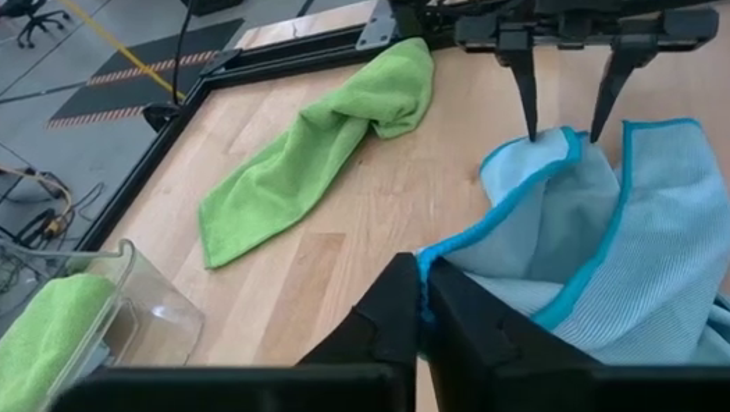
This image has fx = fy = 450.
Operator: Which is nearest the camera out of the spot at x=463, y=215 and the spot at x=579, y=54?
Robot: spot at x=463, y=215
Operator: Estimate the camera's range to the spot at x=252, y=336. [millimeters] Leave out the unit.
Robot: 396
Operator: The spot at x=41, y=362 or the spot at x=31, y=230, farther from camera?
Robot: spot at x=31, y=230
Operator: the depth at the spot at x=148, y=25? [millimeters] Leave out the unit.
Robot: 3795
